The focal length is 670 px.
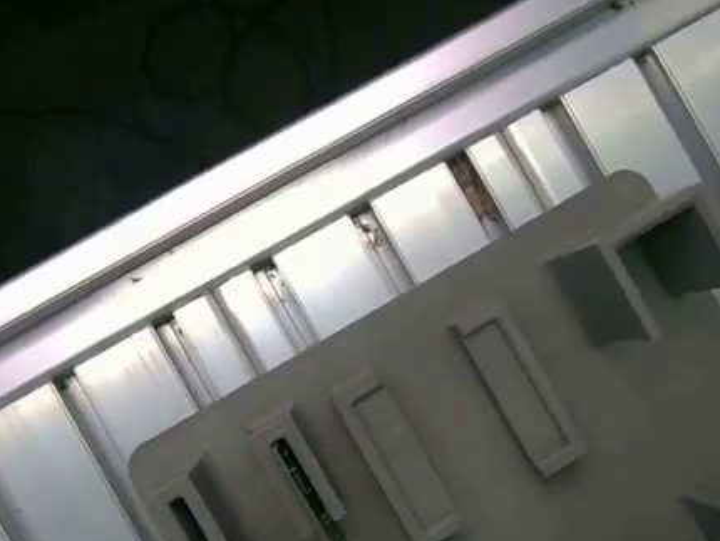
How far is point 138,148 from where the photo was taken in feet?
3.466

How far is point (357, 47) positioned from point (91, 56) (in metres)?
0.428

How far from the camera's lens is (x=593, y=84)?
25.2 cm

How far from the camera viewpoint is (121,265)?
22.9 centimetres

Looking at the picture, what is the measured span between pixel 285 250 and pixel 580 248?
97 millimetres

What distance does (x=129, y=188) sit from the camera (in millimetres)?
1047

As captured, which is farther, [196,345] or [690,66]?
[690,66]

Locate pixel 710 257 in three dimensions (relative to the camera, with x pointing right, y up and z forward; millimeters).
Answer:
(107, 4, 210)

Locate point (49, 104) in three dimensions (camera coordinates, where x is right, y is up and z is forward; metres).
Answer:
(-0.497, 0.265, 1.054)

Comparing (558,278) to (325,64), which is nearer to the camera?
(558,278)

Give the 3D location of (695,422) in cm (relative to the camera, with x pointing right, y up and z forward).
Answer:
(11.7, -5.3, 23.3)

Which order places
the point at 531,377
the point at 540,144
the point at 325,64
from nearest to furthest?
the point at 531,377 < the point at 540,144 < the point at 325,64

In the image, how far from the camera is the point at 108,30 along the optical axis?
107.4 cm

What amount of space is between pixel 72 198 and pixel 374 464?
37.96 inches

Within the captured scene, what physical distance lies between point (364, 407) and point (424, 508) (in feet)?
0.125

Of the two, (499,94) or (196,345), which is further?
(499,94)

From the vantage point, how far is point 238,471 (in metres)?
0.217

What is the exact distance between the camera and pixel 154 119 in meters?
1.064

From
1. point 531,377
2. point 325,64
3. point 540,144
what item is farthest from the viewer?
point 325,64

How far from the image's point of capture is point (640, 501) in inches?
8.99

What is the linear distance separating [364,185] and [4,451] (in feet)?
0.518

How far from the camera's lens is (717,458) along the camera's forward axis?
233mm

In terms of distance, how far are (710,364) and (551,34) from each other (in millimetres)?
131
